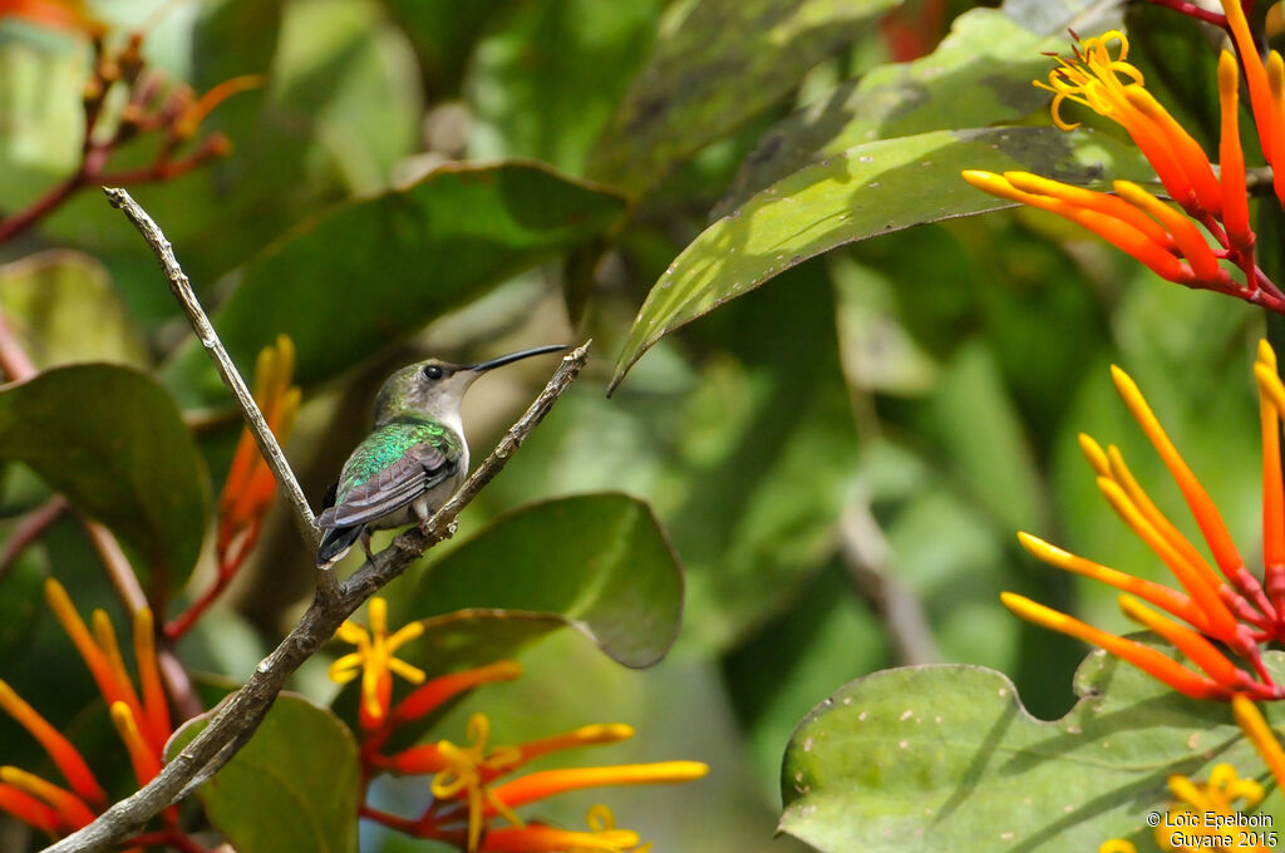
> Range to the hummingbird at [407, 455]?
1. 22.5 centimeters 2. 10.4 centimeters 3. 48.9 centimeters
3
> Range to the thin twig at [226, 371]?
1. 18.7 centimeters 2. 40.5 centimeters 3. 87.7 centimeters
2
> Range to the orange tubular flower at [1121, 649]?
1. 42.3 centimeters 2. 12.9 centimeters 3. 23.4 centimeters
1
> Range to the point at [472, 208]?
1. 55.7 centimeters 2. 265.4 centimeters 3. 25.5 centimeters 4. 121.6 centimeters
1
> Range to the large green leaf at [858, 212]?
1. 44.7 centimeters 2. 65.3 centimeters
1
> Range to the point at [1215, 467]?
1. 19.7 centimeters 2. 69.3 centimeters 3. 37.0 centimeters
2
